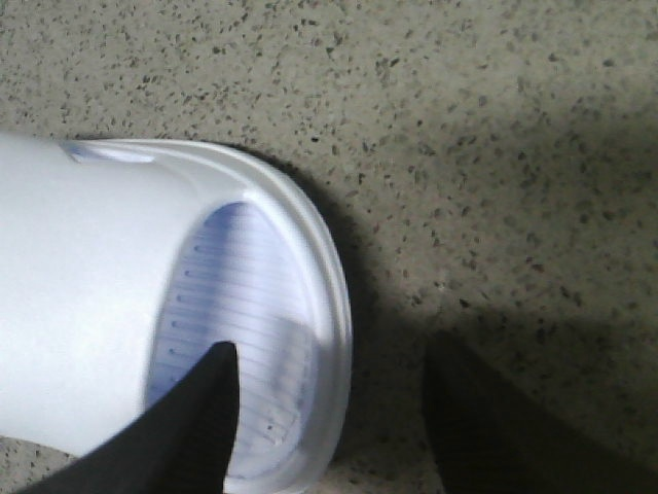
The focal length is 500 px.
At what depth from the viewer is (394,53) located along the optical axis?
159 millimetres

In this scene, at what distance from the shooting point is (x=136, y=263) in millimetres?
131

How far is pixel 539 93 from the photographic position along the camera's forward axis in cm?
14.1

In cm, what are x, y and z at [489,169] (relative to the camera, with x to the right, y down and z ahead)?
(4.5, -1.9, 14.4)

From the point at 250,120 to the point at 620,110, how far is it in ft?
0.369

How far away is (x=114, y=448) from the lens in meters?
0.074

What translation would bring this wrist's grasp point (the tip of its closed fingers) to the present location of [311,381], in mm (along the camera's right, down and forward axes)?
(-6, 6, 15)

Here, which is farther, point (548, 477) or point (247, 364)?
point (247, 364)

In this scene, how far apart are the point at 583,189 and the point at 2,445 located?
22.7 centimetres

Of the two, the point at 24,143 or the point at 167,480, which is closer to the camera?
the point at 167,480

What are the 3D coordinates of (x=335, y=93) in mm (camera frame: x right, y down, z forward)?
(1, -47, 164)

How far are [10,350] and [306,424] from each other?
77mm

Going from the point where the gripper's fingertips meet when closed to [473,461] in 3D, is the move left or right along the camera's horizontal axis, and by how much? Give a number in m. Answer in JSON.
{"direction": "right", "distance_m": 0.023}

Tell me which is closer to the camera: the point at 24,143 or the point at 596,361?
the point at 596,361

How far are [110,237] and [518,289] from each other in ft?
0.364

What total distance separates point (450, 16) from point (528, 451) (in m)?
0.128

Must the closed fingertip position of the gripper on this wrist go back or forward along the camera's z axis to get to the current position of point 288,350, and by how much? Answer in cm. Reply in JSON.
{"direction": "forward", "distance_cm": 2.1}

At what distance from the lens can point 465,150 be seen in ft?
0.482

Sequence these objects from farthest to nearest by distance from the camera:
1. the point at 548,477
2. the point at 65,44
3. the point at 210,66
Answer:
1. the point at 65,44
2. the point at 210,66
3. the point at 548,477

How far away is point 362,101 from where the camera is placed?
0.161 m

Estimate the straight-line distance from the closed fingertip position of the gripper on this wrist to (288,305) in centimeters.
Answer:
2.9

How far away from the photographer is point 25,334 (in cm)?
12.8

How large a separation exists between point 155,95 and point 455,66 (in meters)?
0.111

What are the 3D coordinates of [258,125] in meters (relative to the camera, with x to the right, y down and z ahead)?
(-0.026, -0.038, 0.173)

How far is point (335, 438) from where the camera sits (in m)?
0.133

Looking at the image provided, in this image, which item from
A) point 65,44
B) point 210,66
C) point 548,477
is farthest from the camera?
point 65,44

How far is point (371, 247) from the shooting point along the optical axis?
15.4 centimetres
